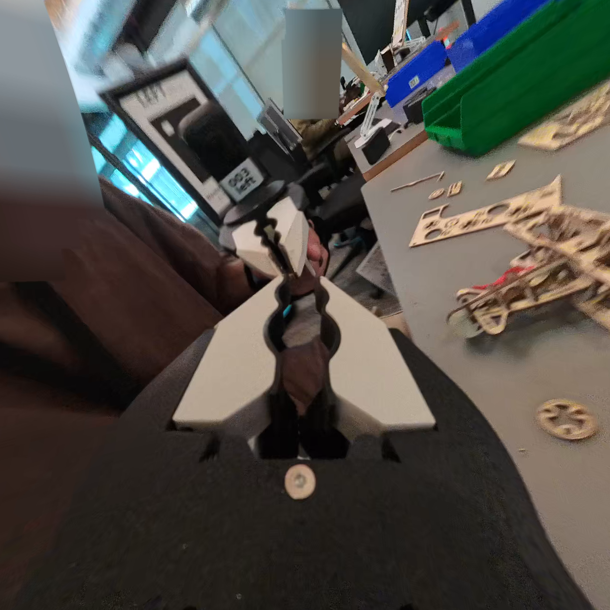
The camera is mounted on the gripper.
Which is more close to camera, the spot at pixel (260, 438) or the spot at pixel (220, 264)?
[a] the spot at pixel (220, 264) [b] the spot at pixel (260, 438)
[b] the spot at pixel (260, 438)
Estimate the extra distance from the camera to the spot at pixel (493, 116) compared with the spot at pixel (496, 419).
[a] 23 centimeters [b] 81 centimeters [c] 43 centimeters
[a] 23 centimeters
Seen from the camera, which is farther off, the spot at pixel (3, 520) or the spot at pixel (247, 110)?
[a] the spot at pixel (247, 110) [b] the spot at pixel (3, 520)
[a] the spot at pixel (247, 110)
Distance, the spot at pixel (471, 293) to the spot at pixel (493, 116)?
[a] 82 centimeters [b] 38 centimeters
[b] 38 centimeters
